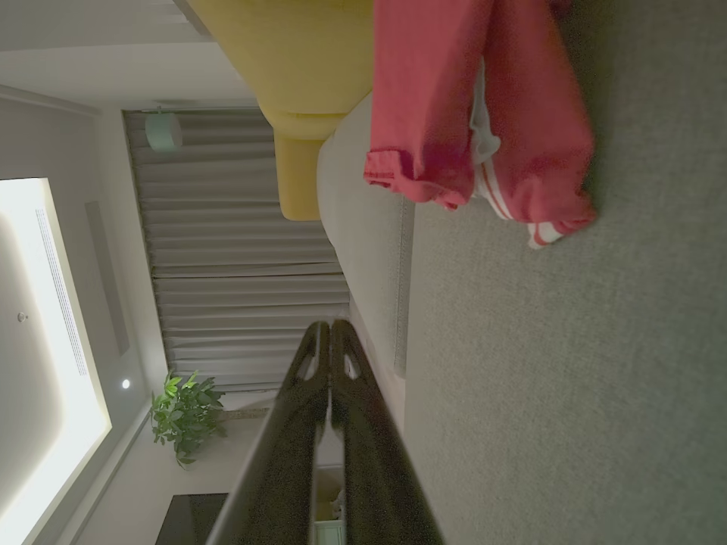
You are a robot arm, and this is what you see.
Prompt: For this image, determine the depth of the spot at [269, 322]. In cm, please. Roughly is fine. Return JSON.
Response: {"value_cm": 397}

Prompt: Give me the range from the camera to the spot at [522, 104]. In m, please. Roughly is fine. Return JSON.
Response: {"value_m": 0.15}

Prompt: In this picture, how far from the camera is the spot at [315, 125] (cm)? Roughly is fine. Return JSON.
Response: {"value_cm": 169}

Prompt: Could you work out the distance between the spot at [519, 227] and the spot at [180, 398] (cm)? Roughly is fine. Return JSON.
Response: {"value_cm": 373}

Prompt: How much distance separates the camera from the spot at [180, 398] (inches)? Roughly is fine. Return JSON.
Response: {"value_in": 128}

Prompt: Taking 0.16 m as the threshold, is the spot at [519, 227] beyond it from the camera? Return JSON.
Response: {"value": true}

